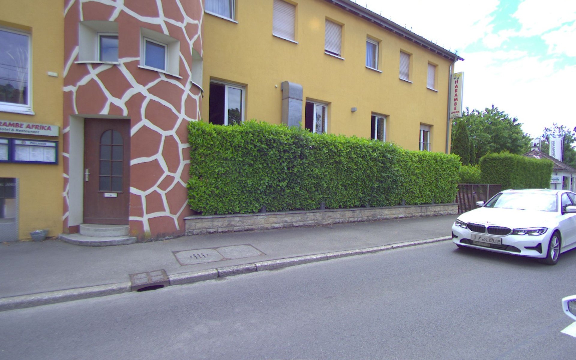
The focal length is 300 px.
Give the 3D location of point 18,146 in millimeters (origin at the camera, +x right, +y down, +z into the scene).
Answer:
(-5236, -652, 5682)

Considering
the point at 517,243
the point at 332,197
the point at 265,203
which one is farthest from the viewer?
the point at 332,197

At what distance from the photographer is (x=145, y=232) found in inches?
240

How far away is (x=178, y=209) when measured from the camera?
667 centimetres

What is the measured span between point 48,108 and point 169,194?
9.28 ft

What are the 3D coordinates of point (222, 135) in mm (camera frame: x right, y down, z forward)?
(-1664, -1100, 7255)

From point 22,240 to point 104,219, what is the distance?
1402 millimetres

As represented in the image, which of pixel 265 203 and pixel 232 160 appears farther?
pixel 265 203

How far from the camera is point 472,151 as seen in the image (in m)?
24.8

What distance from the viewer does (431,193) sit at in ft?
40.6

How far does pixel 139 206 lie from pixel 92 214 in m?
1.24

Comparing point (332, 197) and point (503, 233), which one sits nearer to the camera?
point (503, 233)

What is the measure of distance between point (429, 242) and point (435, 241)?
35 centimetres

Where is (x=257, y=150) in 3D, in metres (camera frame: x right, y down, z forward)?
(-0.85, -0.79, 7.69)

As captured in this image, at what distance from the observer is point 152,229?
6206 mm

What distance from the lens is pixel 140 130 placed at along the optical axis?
6.03m

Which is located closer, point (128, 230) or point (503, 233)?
point (128, 230)

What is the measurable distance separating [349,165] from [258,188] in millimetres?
3230

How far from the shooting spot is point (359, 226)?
28.7 ft

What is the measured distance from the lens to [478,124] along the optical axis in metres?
22.5

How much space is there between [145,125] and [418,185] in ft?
32.6

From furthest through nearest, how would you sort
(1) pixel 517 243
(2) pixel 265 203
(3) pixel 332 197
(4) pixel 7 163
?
(3) pixel 332 197 → (2) pixel 265 203 → (1) pixel 517 243 → (4) pixel 7 163

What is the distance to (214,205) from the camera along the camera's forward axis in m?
7.27
